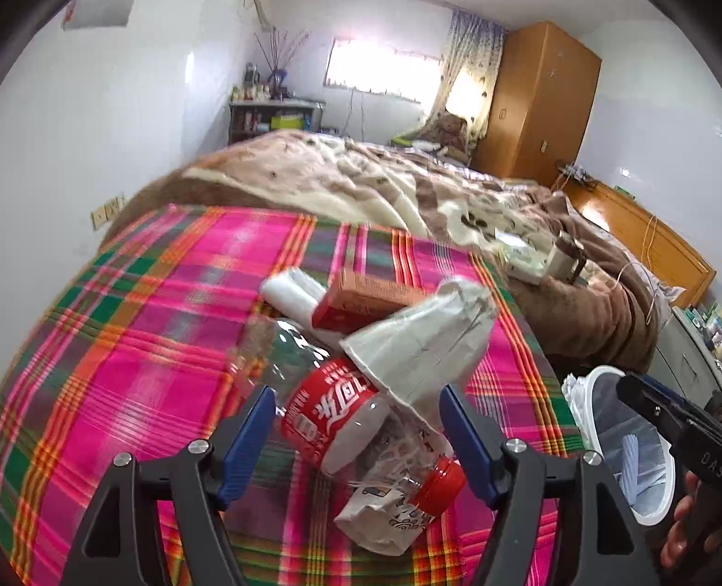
depth reading for the white roll located at x=293, y=290:
25.1 cm
nearer to lens (the red box located at x=363, y=299 / point x=320, y=133):
the red box located at x=363, y=299
dist point x=393, y=195 to the red box located at x=363, y=299:
60.3 cm
depth of the plaid cloth located at x=144, y=360:
17.8 cm
